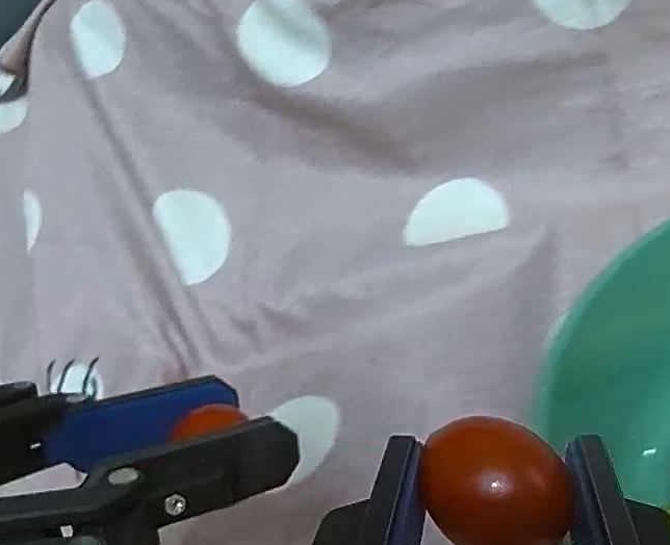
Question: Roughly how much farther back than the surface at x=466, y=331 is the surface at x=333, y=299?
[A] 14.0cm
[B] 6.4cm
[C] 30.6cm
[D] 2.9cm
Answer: B

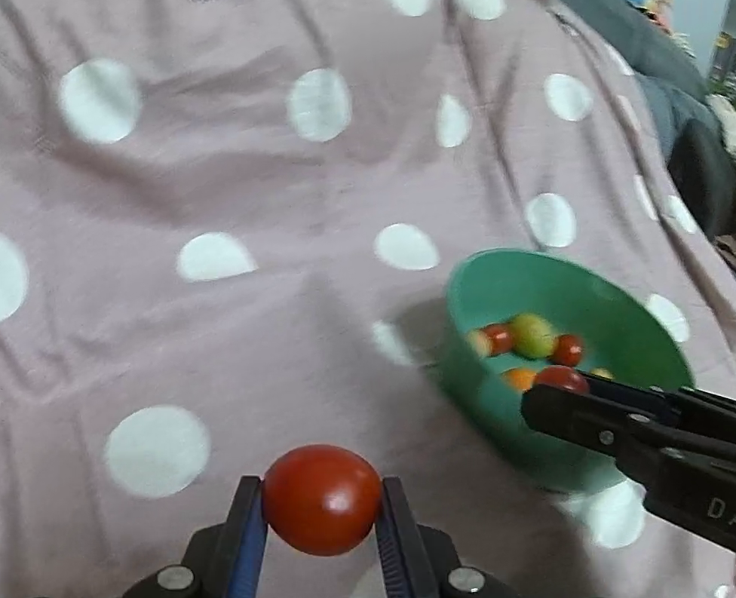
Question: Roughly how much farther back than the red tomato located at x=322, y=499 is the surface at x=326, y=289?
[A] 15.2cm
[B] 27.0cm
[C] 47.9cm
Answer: B

